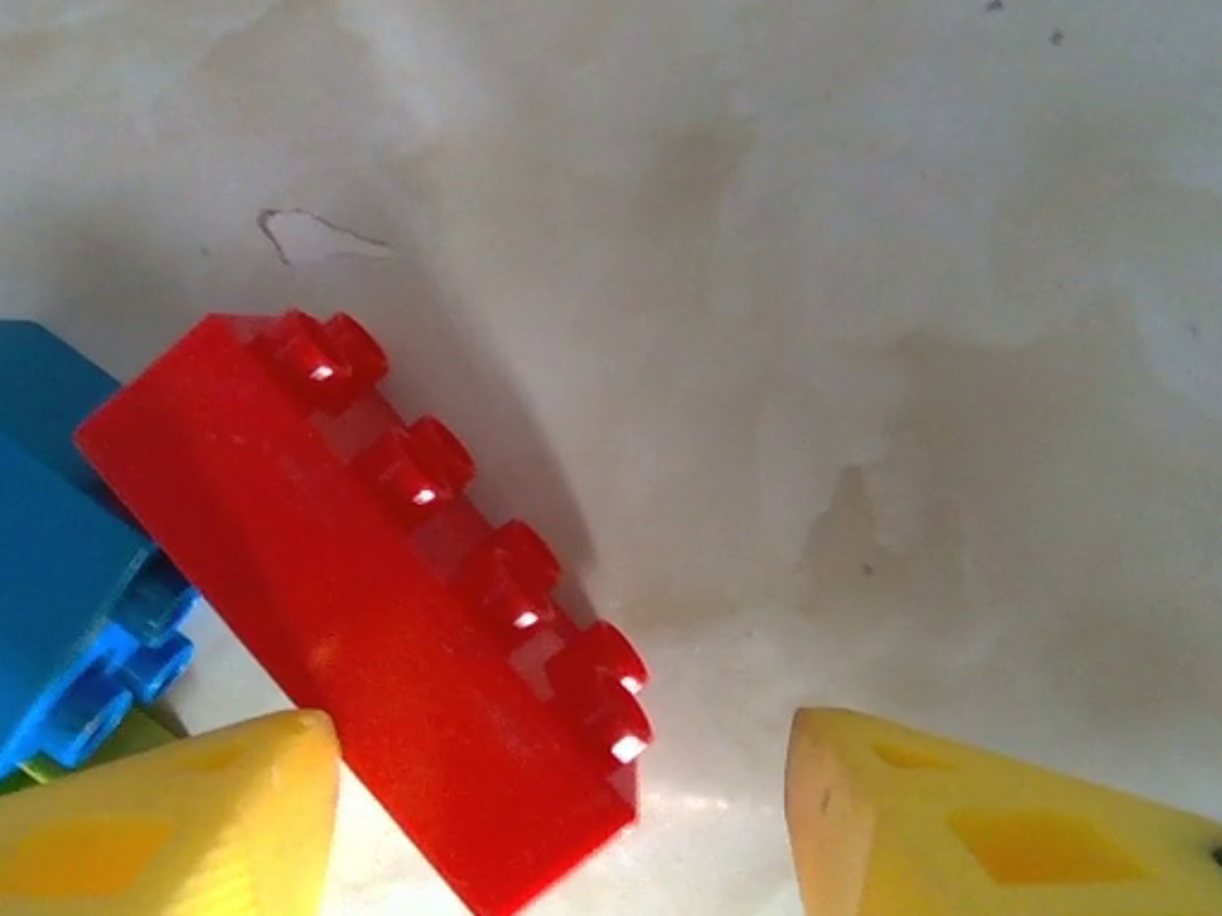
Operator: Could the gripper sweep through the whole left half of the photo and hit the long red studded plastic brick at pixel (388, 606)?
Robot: Yes
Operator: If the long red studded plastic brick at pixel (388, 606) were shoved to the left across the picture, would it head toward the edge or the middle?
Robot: The edge
